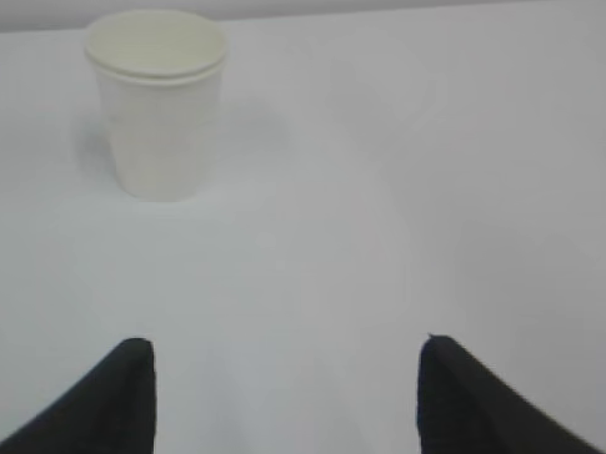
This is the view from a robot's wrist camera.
1. Need depth of the cup located at (155, 104) from the camera. Answer in a sentence.
The cup located at (155, 104) appears at a camera distance of 28.8 centimeters.
2. whats closer to the camera pixel (314, 230) or pixel (319, 64)
Answer in a sentence.
Between pixel (314, 230) and pixel (319, 64), the lens is nearest to pixel (314, 230).
3. Ranking pixel (507, 57) and pixel (150, 60) by distance from the camera, which comes out farther? Answer in a sentence.
From the camera's viewpoint, the farther of pixel (507, 57) and pixel (150, 60) is pixel (507, 57).
4. At what distance from the camera does pixel (133, 389) appear? Answer in a sentence.
Relative to the camera, pixel (133, 389) sits at a depth of 10.1 centimeters.
5. What's the distance between pixel (314, 230) and pixel (133, 389)? Answer in a sentence.
The vector from pixel (314, 230) to pixel (133, 389) has a length of 22.9 centimeters.
6. Determine whether pixel (334, 292) is positioned at a distance of less than 20 centimeters from the camera. Write 1 for yes and 0 for no.
0
